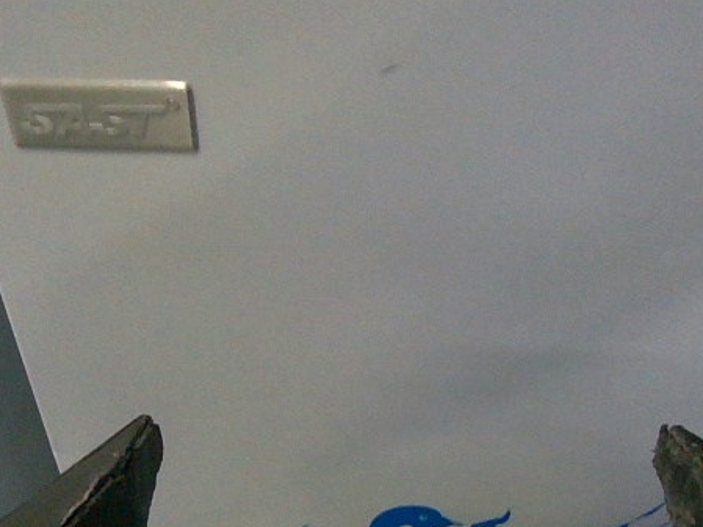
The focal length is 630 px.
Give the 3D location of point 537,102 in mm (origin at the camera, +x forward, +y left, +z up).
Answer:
(233, -68, 59)

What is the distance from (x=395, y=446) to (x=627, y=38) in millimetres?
208

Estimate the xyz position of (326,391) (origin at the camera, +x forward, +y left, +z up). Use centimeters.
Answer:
(30.2, 1.2, -6.3)

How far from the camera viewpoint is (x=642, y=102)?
23.3 cm

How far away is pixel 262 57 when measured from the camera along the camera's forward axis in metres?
0.230

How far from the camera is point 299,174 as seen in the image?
9.86 inches

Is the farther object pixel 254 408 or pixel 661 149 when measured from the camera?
pixel 254 408

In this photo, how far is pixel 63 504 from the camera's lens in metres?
0.074

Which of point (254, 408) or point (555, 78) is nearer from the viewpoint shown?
point (555, 78)

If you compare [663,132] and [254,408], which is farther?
[254,408]

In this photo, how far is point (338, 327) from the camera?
28.5 centimetres

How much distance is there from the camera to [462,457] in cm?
31.5

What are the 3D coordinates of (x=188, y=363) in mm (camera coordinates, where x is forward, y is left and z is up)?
(298, 78, -48)

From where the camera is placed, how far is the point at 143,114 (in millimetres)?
243

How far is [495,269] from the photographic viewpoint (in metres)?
0.269

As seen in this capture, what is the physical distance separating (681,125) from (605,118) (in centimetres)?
3.0

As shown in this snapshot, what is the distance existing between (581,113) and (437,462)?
183mm

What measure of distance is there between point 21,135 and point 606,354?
0.269 meters

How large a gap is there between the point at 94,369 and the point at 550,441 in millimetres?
230

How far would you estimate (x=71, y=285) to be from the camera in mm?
280

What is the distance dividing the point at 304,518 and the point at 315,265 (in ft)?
0.526
